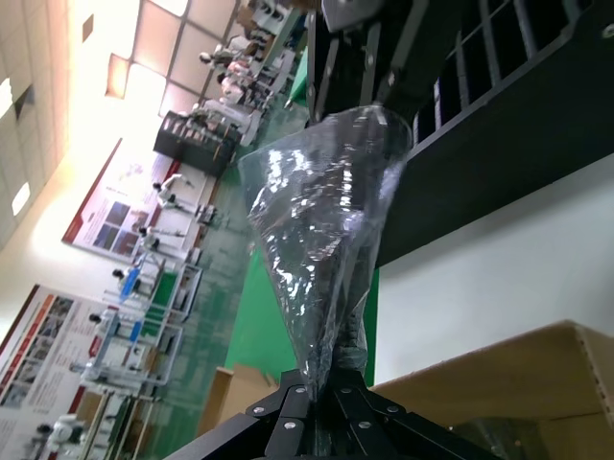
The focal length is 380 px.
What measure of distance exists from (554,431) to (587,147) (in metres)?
0.277

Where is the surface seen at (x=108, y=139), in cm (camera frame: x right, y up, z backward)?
(-390.3, 177.8, -745.7)

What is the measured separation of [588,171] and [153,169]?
8.030 metres

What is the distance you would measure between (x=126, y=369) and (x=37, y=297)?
6.447ft

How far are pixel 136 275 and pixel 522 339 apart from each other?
6762 millimetres

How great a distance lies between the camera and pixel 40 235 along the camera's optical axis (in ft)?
21.079

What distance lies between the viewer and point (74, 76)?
6.126 m

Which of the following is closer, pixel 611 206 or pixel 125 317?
pixel 611 206

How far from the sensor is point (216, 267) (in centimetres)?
593.9

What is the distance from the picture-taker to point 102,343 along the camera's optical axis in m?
5.717

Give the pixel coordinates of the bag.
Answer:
(327, 240)

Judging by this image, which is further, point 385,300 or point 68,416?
point 68,416

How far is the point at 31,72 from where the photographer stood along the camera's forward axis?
16.353ft

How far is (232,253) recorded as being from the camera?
5.386 m

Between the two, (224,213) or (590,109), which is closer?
(590,109)

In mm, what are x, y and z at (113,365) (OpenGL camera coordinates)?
(-2894, -2083, -5660)

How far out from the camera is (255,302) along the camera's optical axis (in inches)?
50.14

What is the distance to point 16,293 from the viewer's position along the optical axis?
5985 mm
